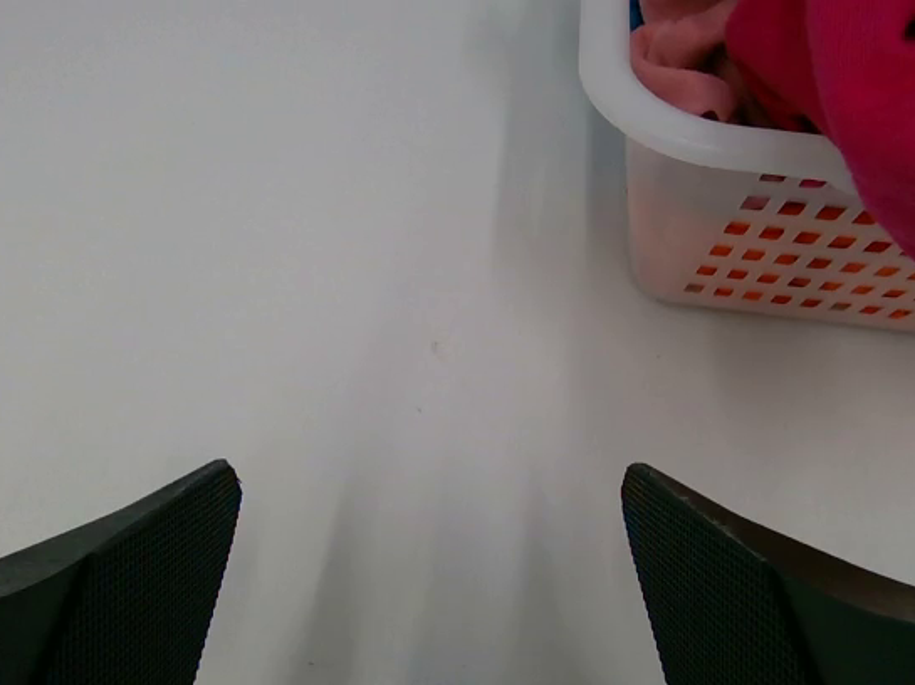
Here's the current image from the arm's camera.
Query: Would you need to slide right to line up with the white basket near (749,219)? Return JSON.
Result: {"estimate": true}
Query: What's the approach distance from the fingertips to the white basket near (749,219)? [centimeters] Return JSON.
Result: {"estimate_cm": 8.5}
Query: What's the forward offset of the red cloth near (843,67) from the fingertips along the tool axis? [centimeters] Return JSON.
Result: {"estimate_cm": 4.6}
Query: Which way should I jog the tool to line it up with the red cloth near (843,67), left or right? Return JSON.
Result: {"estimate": "right"}
